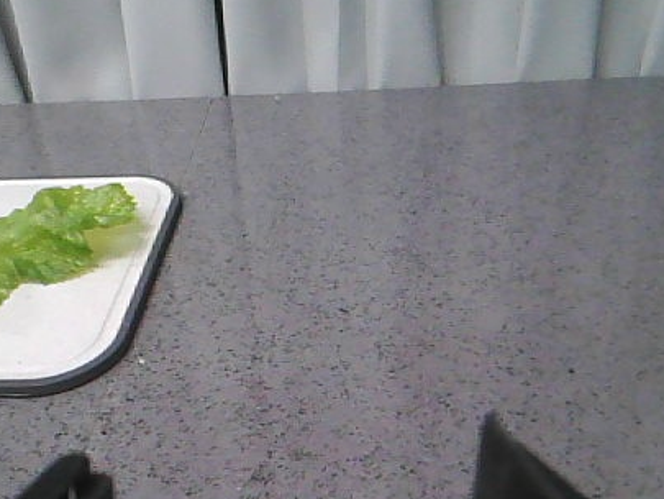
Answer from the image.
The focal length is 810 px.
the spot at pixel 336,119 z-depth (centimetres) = 71.6
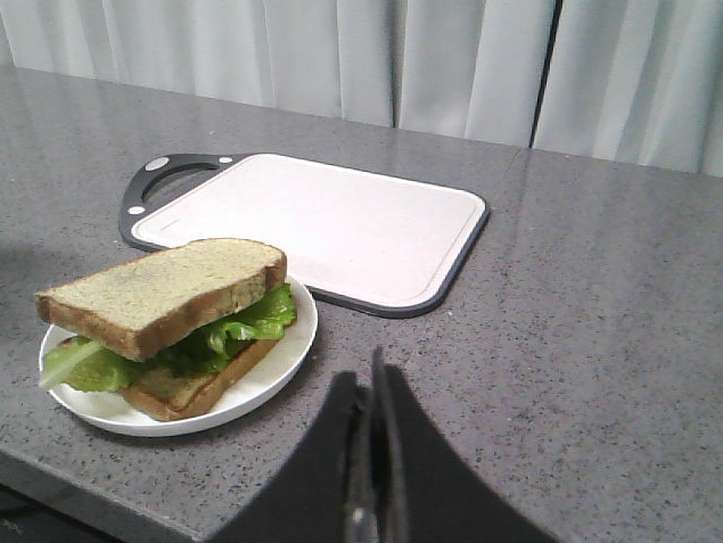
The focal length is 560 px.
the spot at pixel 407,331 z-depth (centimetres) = 42.6
